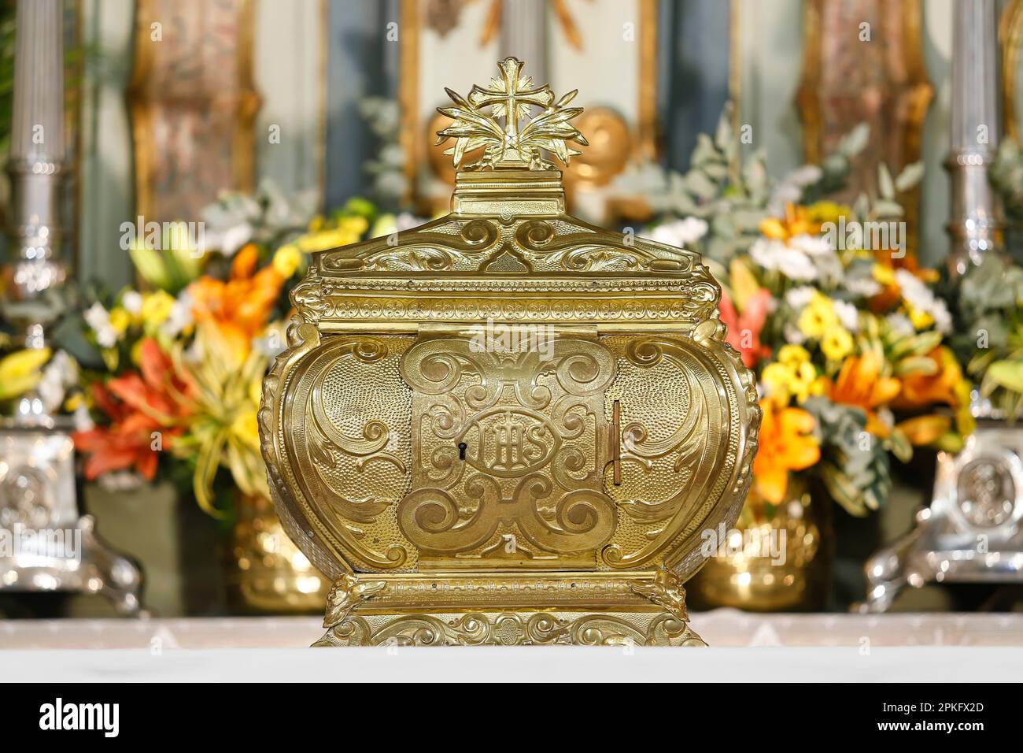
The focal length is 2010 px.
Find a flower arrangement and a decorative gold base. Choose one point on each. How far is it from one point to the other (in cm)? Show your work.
Flower arrangement: pixel (819, 317), depth ≈ 238.5 cm
Decorative gold base: pixel (510, 609), depth ≈ 178.3 cm
Offset across the image ≈ 46.1 cm
Depth offset = 238.5 - 178.3 = 60.2 cm
Distance = √(offset across the image² + depth offset²) = √(46.1² + 60.2²) = 75.8 cm
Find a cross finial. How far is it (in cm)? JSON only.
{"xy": [511, 109], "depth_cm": 188.3}
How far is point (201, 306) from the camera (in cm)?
243.2
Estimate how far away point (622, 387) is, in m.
1.79
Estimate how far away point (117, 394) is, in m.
2.45
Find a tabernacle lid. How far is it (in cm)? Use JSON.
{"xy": [507, 239], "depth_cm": 182.7}
